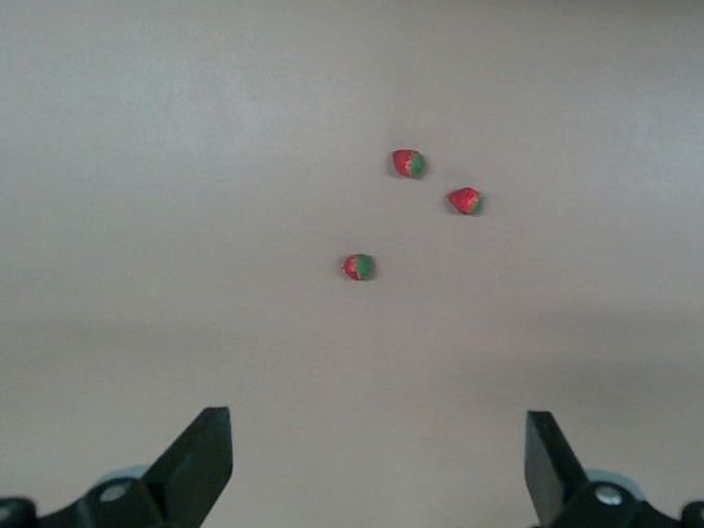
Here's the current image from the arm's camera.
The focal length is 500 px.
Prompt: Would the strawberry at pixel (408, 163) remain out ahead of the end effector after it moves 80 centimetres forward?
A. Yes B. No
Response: B.

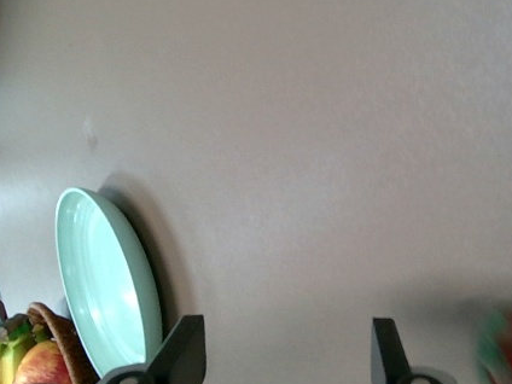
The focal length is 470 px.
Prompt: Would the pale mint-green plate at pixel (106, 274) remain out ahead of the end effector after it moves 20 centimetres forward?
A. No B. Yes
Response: B.

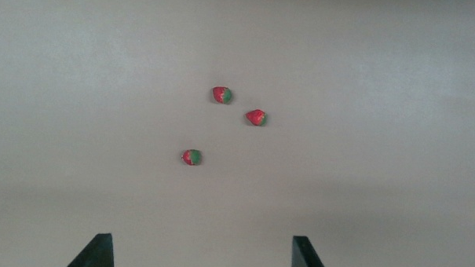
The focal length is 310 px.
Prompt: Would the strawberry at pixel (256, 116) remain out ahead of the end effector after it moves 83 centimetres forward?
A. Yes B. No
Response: B.

